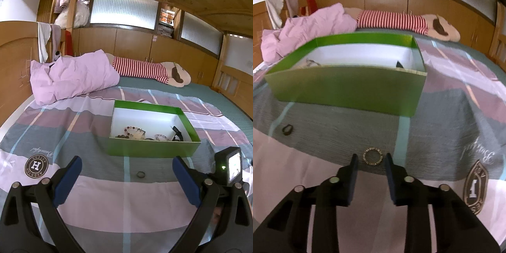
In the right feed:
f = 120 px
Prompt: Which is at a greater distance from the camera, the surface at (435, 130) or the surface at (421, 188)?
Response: The surface at (435, 130).

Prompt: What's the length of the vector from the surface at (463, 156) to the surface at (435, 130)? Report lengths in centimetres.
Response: 5.4 centimetres.

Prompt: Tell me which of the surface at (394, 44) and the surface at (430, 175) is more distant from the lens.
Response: The surface at (394, 44).

